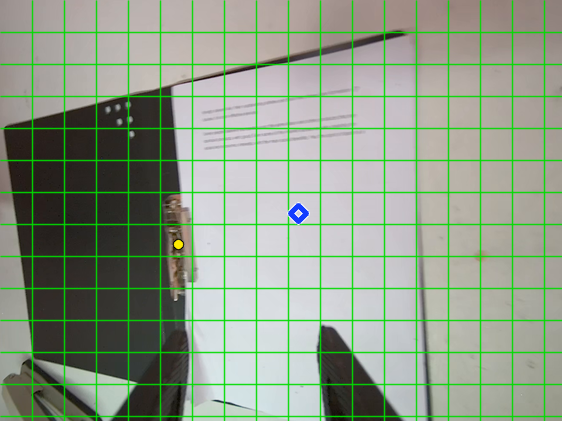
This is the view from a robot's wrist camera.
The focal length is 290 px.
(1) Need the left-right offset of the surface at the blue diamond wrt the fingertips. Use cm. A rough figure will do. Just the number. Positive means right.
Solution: +4
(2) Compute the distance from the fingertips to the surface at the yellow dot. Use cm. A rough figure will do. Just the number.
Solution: 22
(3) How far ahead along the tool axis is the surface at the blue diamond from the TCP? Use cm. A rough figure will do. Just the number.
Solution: 15
